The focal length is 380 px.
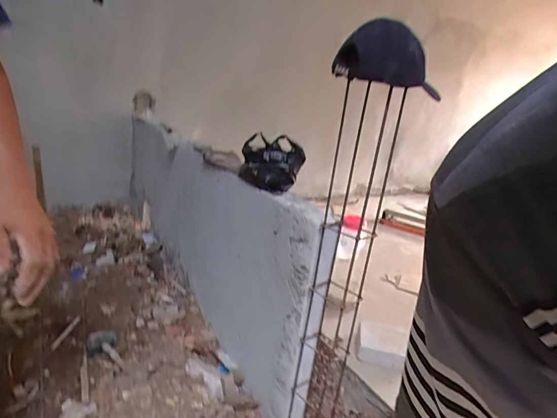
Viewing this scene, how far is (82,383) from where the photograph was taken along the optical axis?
1187mm

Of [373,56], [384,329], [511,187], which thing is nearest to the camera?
[511,187]

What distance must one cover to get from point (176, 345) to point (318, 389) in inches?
21.58

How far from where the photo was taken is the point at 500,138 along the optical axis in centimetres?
17.6

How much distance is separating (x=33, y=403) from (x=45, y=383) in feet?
0.230

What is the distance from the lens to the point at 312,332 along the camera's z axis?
1.018 m

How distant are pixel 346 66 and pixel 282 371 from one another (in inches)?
32.92

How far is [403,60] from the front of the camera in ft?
2.396

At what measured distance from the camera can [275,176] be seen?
1.118m

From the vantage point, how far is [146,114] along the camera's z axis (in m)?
2.362

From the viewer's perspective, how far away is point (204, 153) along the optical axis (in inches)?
57.75

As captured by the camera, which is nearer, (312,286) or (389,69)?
(389,69)

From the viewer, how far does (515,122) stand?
0.174 m

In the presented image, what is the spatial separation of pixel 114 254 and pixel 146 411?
1.018 meters

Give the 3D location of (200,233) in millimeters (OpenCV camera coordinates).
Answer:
(-421, 129, 2033)

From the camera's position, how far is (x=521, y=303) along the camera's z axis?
17.0 centimetres

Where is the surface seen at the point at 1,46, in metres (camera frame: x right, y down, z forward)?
(-1.249, -0.734, 1.709)

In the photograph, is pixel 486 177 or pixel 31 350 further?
pixel 31 350

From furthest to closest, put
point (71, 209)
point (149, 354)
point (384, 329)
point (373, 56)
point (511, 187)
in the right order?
point (71, 209) > point (384, 329) > point (149, 354) > point (373, 56) > point (511, 187)

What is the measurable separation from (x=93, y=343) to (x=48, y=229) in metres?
0.993

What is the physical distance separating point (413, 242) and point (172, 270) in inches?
67.69

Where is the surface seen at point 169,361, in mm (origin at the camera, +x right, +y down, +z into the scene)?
(-375, 526, 1302)

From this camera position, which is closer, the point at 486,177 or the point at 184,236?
the point at 486,177
